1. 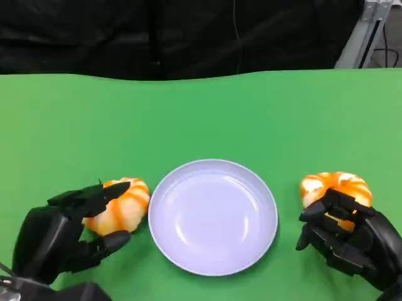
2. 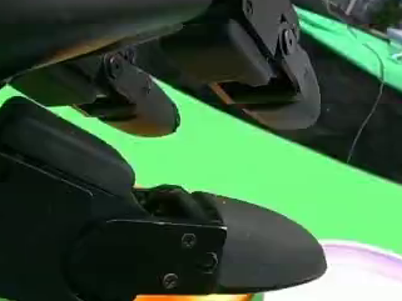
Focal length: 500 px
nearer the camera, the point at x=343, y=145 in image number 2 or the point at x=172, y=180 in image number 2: The point at x=172, y=180 in image number 2
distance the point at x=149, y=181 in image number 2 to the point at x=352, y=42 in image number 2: 0.66 m
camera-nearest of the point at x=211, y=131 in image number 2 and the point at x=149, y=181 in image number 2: The point at x=149, y=181 in image number 2
